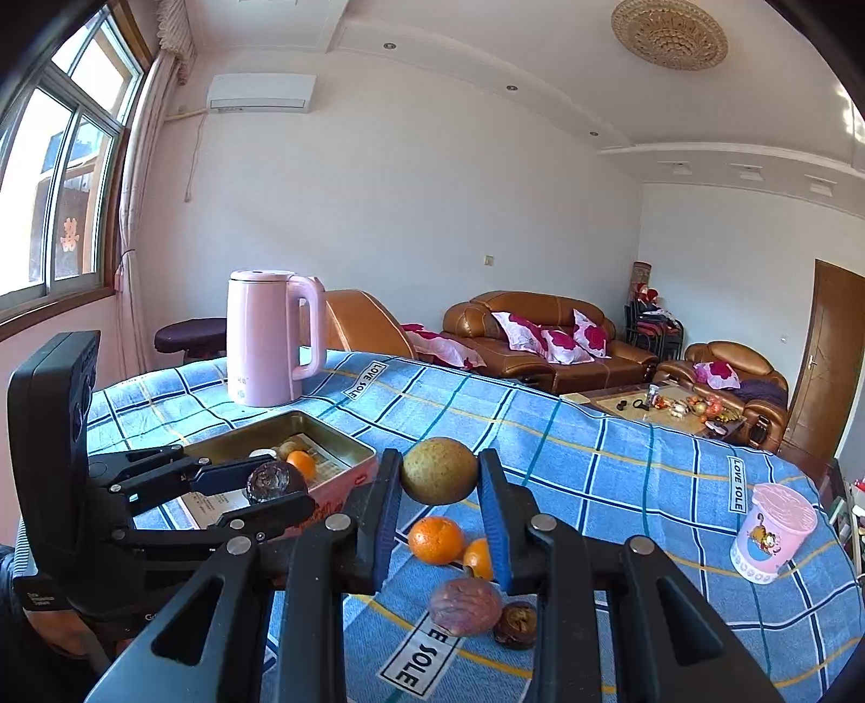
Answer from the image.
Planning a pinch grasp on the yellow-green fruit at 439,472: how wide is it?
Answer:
About 25 millimetres.
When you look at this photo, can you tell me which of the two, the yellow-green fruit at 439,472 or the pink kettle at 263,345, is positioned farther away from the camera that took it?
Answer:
Farther: the pink kettle
